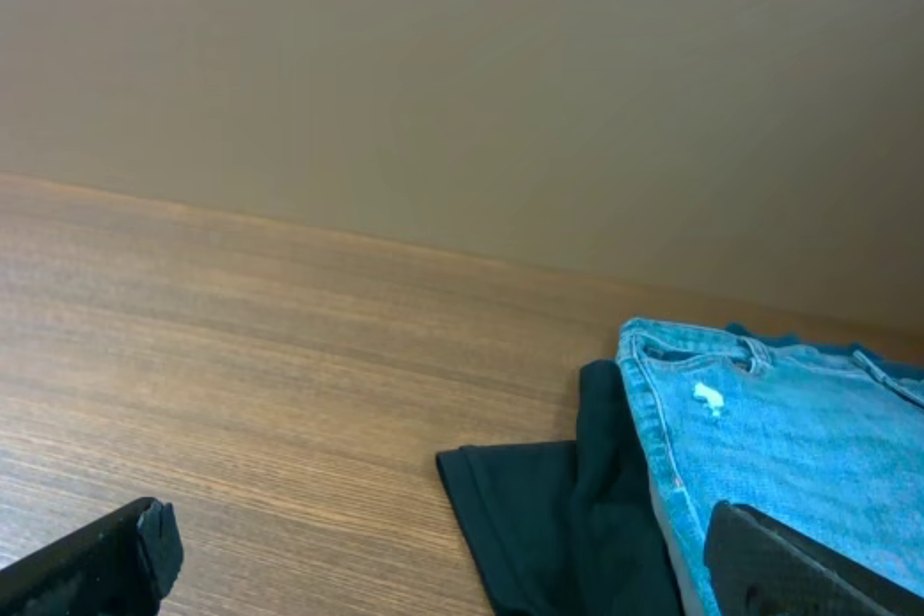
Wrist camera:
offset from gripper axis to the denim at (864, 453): 9.6 in to the right / 5.5 in down
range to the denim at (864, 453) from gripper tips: 13.5 in
